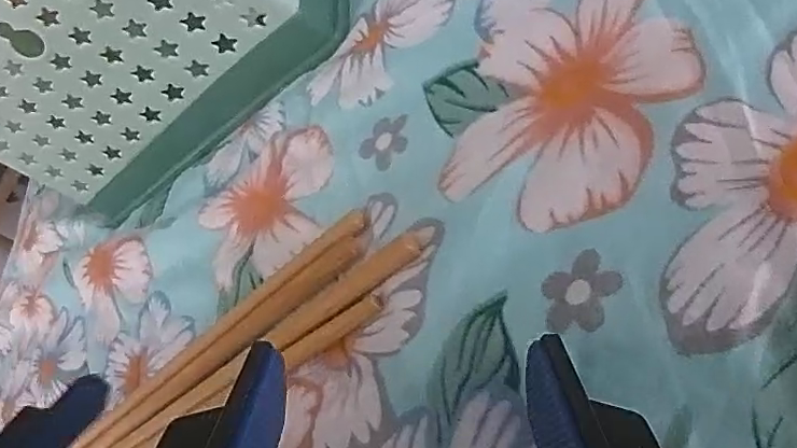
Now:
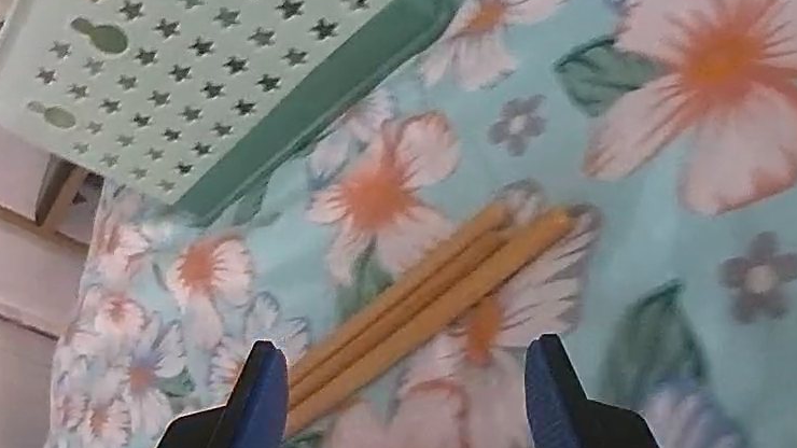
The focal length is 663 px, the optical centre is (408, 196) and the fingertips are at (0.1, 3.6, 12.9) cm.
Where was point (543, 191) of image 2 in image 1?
[397, 204]
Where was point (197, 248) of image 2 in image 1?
[103, 247]
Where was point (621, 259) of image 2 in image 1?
[460, 270]
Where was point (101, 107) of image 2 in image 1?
[19, 107]
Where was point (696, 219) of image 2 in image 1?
[528, 235]
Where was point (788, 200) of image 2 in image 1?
[615, 220]
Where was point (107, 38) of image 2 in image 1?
[25, 42]
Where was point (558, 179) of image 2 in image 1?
[412, 193]
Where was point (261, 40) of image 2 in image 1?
[166, 51]
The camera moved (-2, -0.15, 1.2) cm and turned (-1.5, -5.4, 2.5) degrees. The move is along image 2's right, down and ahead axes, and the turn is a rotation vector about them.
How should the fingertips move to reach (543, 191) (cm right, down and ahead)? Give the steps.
Match in image 1: (397, 204)
Lens distortion: small
Corrected for the turn = (397, 204) rotated by (1.5, 5.4, -2.5) degrees = (460, 186)
Disparity in x = 460 - 543 = -83 px
Pixels from centre = 460 - 408 = 52 px
Depth = (focal length × move right - pixels from centre × move ahead) / disparity = (663 × (-2) - 52 × 1.2) / (-83) = (-1326 - 62.4) / (-83) = -1388.4 / (-83) = 16.7 cm
Right of the camera = (x - centre x) × depth / focal length = (543 - 408) × 16.7 / 663 = 3.4 cm
Down from the camera = (y - centre y) × depth / focal length = (191 - 196) × 16.7 / 663 = -0.1 cm
From the fingertips = (right, down, depth) - fingertips = (3.4, -0.1, 16.7) - (0.1, 3.6, 12.9) = (3.3, -3.7, 3.8) cm
Is that point where the fingertips would close? no
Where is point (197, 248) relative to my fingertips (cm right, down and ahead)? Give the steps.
Match in image 1: (103, 247)
Lens distortion: too large to triangulate
Estimated depth ≈ 28.4 cm
Right of the camera ≈ -9.4 cm
Down from the camera ≈ 2.3 cm
From the fingertips = (right, down, depth) - fingertips = (-9.4, 2.3, 28.4) - (0.1, 3.6, 12.9) = (-9.5, -1.3, 15.5) cm
Is that point where the fingertips would close? no
